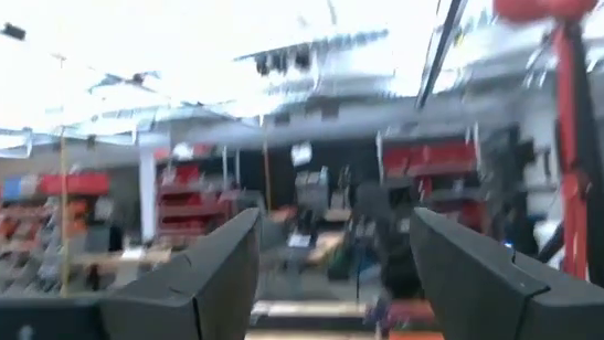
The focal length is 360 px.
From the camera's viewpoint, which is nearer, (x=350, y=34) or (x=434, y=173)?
(x=350, y=34)

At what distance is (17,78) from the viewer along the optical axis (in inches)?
156.68

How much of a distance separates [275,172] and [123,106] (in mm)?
2215

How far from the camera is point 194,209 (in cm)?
481.1

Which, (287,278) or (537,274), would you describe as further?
(287,278)

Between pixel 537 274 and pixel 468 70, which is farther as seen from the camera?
pixel 468 70

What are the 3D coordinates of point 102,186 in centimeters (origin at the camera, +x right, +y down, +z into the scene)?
(-166.9, 13.3, 299.5)

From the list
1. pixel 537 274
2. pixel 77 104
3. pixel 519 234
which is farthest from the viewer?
pixel 77 104

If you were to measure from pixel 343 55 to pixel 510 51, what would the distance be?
1.896 meters

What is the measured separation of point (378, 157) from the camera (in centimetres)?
454.1

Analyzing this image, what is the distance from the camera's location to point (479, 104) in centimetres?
428.7

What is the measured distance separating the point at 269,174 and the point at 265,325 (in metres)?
4.016

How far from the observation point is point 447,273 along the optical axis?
0.085m

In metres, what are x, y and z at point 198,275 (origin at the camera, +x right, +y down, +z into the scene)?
(-0.019, 0.019, 0.066)

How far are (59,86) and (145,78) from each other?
96.9 centimetres

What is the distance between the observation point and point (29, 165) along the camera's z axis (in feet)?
14.580

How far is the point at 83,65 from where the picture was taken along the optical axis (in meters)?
3.995

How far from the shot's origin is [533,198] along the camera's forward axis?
137.99 inches

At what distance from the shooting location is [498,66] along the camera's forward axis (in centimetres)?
412.3

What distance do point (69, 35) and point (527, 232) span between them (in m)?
5.014

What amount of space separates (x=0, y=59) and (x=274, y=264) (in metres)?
3.786

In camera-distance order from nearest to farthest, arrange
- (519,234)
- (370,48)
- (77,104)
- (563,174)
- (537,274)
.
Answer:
(537,274) → (563,174) → (519,234) → (370,48) → (77,104)

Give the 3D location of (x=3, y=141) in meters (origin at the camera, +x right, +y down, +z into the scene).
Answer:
(-3.707, -0.351, 4.443)
